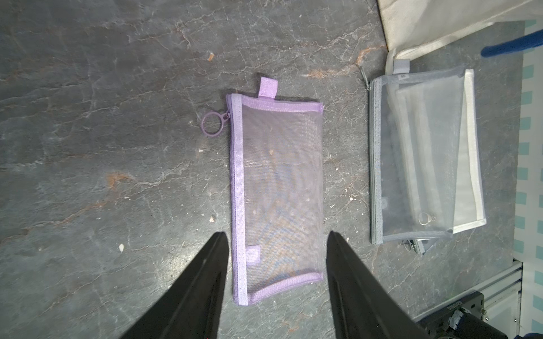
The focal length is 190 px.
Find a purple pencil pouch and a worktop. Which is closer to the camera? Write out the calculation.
Purple pencil pouch: at (279, 182), depth ≈ 22.9 cm
Worktop: at (103, 175), depth ≈ 16.6 cm
Depths: 16.6 < 22.9
Closer to the camera: worktop
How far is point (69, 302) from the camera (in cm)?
16.1
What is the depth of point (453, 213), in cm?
27.9
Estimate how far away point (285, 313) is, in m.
0.238
